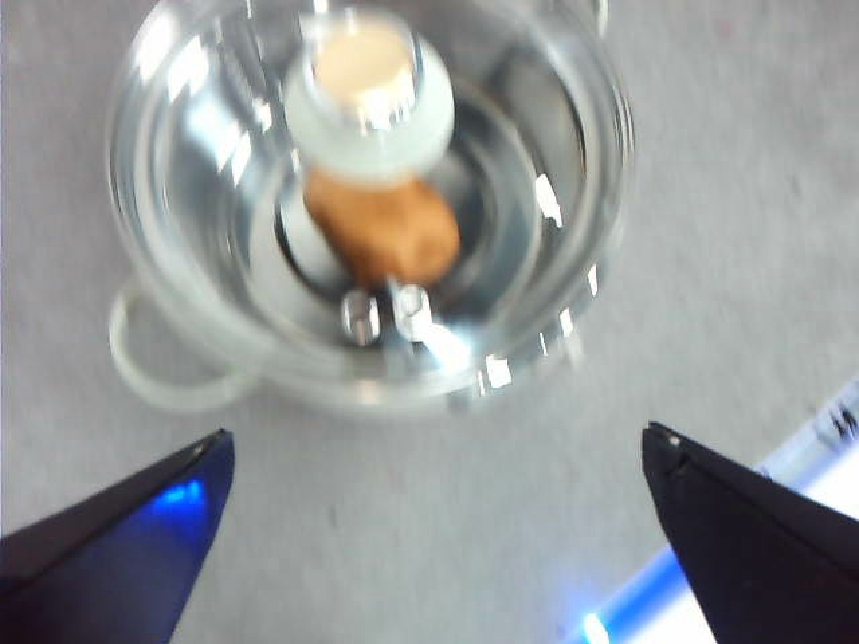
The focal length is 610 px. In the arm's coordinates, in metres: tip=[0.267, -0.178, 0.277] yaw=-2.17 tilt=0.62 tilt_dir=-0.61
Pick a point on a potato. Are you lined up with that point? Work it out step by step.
Potato: pixel (381, 230)
Spot straight below the gripper: (440, 472)
Error right in the picture ≈ -0.029 m
Error up in the picture ≈ 0.120 m
Picture right, in the arm's axes = (cos(yaw), sin(yaw)) = (cos(-2.17), sin(-2.17)) = (-0.564, -0.826)
Picture up, in the arm's axes = (-sin(yaw), cos(yaw)) = (0.826, -0.564)
Move = error right · picture right + error up · picture up = -0.029 · (-0.564, -0.826) + 0.120 · (0.826, -0.564) = (0.115, -0.044) m
Target = tip + move = (0.267, -0.178) + (0.115, -0.044) = (0.382, -0.222) m
Distance to move = √(0.115² + (-0.044)²) = 0.123 m
Lined up (within 0.02 m)? 0.123 ≥ 0.02, so no
